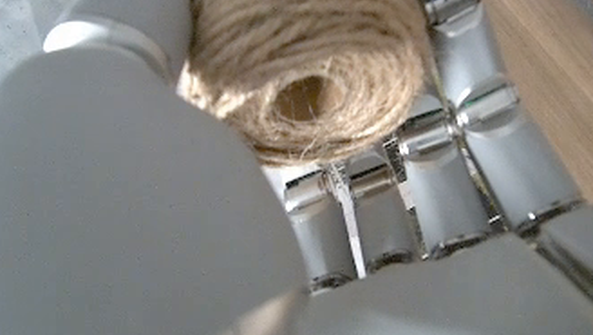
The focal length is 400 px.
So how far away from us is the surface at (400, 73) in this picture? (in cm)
Estimated at 9.6 cm.
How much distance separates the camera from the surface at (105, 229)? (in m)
Its depth is about 0.048 m.
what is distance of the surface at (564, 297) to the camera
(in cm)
Estimated at 5.9 cm.
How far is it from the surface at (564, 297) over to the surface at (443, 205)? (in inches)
It's about 2.2 in.
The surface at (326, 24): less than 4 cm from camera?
no
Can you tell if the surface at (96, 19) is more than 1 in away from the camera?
yes
